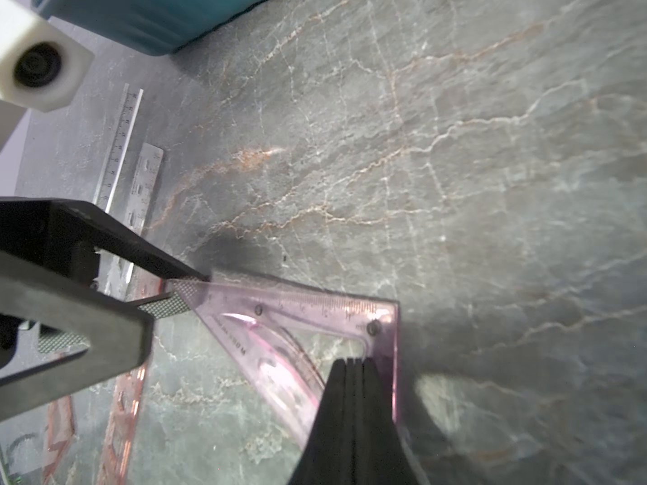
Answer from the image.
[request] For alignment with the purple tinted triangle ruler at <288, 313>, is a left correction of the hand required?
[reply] Yep
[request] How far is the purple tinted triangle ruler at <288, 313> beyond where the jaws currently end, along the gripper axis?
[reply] ~1.2 in
